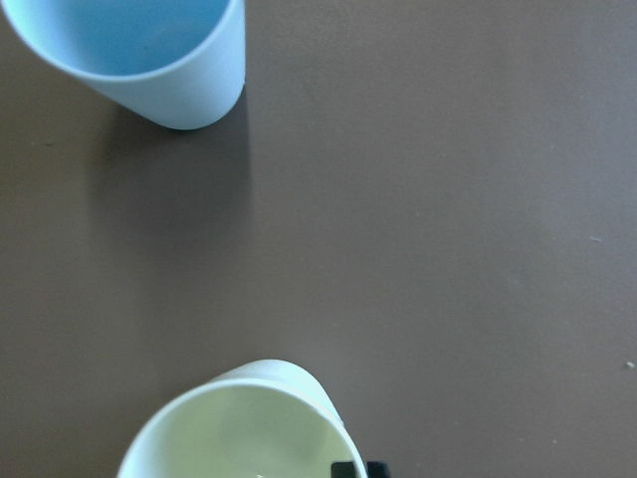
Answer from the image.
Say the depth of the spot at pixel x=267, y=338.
0.215 m
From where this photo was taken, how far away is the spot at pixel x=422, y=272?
0.220 m
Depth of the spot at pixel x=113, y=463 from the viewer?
0.208 m
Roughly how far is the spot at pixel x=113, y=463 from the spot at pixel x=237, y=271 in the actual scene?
0.103 m
